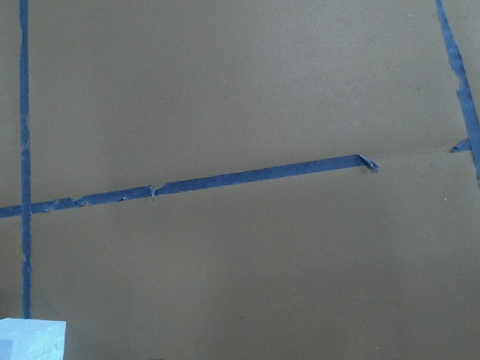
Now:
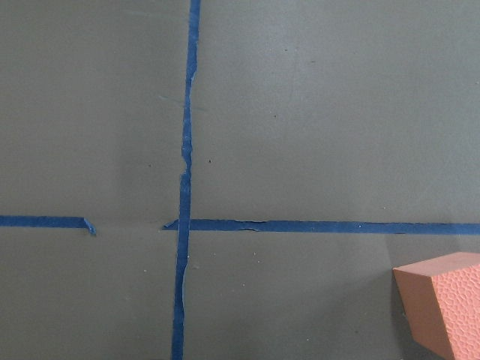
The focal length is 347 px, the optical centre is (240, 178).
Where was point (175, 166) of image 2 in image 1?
[448, 82]
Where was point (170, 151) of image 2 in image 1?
[437, 67]
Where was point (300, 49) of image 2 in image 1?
out of view
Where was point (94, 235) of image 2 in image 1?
[376, 170]
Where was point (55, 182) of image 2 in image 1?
[317, 124]
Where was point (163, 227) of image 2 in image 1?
[453, 149]
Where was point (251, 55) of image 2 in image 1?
out of view
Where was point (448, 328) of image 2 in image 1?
out of view
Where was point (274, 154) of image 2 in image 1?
out of view
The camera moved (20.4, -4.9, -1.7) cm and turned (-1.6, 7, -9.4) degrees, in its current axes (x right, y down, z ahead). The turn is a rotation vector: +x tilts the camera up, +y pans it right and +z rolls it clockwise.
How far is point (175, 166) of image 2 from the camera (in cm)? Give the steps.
Match in image 1: (448, 82)
Lens distortion: small
Without the rotation = (448, 82) rotated by (1.6, -7, 9.4) degrees = (408, 108)
Disparity in x = 408 - 175 = 233 px
Pixels from centre = 408 - 240 = 168 px
Depth = (focal length · move right - pixels from centre · move ahead) / disparity = (347 · 20.4 - 168 · (-1.7)) / 233 = (7078.8 - (-285.6)) / 233 = 7364.4 / 233 = 31.6 cm
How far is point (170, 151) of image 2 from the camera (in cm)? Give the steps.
Match in image 1: (437, 67)
Lens distortion: small
Without the rotation = (437, 67) rotated by (1.6, -7, 9.4) degrees = (401, 92)
Disparity in x = 401 - 170 = 231 px
Pixels from centre = 401 - 240 = 161 px
Depth = (focal length · move right - pixels from centre · move ahead) / disparity = (347 · 20.4 - 161 · (-1.7)) / 231 = (7078.8 - (-273.7)) / 231 = 7352.5 / 231 = 31.8 cm
